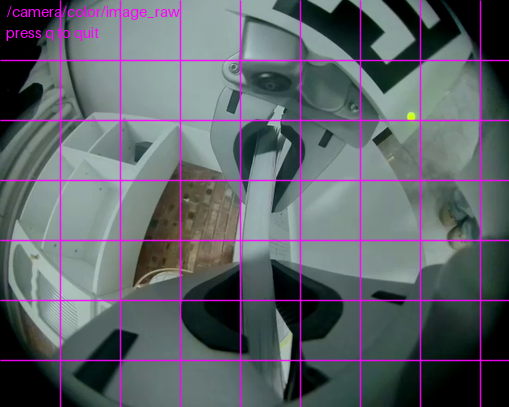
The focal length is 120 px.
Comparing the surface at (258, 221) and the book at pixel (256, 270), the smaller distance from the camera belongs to the book at pixel (256, 270).
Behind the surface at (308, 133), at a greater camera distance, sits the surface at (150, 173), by thirty centimetres.
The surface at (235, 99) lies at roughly six centimetres from the camera.
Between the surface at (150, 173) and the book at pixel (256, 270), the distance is fifty-two centimetres.
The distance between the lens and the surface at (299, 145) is eight centimetres.
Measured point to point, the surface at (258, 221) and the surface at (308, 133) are seven centimetres apart.
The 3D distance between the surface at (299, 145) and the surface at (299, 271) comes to nine centimetres.
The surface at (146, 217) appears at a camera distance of forty-one centimetres.
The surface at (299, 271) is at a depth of eight centimetres.
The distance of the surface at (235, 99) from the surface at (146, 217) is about fifty-nine centimetres.
